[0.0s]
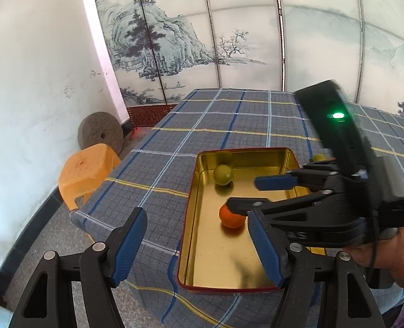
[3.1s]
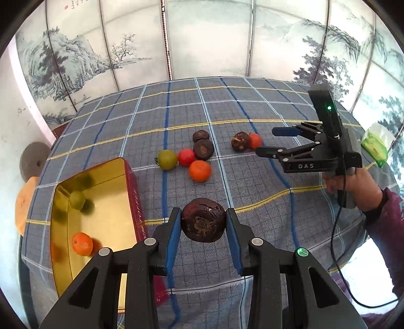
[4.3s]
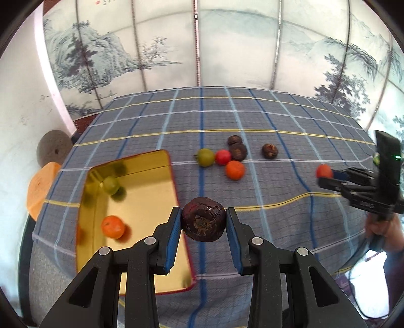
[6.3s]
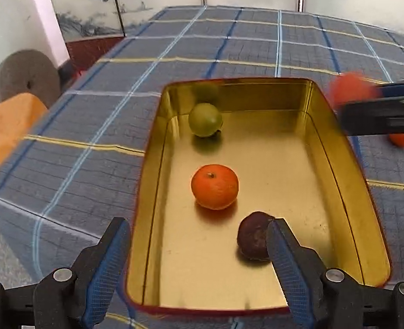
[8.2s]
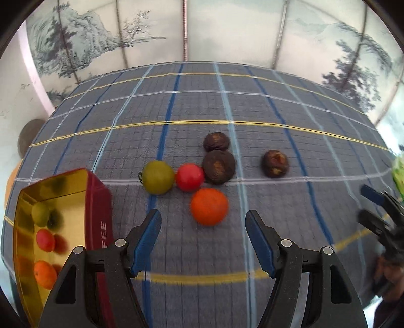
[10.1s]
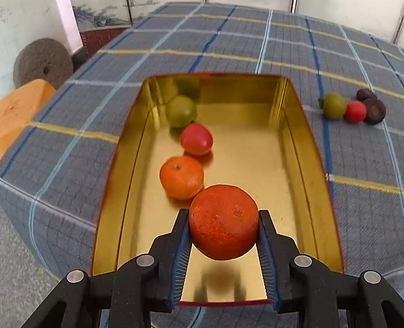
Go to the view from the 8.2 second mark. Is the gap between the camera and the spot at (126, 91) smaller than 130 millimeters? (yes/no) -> No.
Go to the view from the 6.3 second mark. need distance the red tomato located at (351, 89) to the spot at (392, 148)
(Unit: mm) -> 200 millimeters.
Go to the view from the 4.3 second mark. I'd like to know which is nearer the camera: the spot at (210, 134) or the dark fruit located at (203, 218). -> The dark fruit located at (203, 218).
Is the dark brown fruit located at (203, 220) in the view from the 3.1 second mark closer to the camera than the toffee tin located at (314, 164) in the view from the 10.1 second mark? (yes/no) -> Yes.
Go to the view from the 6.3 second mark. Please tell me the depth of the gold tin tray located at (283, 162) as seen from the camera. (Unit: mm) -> 266 millimeters.
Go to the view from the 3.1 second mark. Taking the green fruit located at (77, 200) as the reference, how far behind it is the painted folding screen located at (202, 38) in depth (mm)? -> 426 millimeters.
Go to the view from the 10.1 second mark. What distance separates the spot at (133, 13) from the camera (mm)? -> 1196 millimeters.
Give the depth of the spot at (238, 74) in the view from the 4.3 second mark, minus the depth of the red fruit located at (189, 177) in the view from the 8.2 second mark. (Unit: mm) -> 674 millimeters.
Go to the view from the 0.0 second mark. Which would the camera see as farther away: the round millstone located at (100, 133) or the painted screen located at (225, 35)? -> The round millstone.
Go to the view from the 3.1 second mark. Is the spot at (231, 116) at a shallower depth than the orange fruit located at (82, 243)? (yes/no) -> No.
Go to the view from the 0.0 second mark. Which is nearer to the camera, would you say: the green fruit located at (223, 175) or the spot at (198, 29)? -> The green fruit located at (223, 175).
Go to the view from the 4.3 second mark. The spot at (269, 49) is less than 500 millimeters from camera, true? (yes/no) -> No.
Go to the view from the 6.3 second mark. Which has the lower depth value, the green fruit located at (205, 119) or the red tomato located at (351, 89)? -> The red tomato.
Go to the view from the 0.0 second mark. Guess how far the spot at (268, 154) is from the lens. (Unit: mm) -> 327 millimeters.
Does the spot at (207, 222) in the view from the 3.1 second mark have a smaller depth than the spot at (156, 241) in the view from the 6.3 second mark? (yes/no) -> Yes.
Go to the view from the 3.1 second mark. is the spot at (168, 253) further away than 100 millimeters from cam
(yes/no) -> No.
